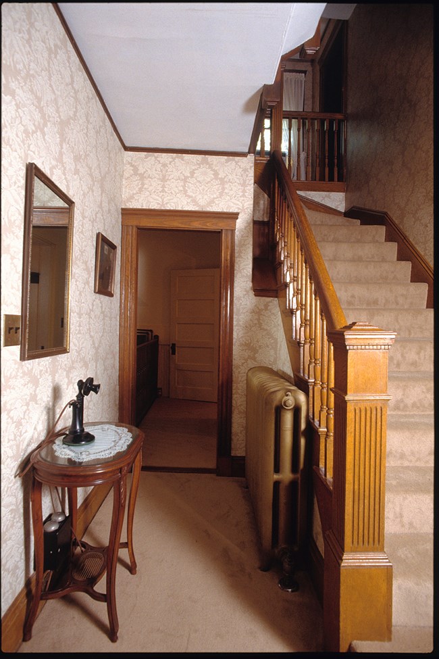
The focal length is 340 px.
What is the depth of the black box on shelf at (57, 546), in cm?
155.0
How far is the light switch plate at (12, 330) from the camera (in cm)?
133.5
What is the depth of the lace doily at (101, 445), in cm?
161.4
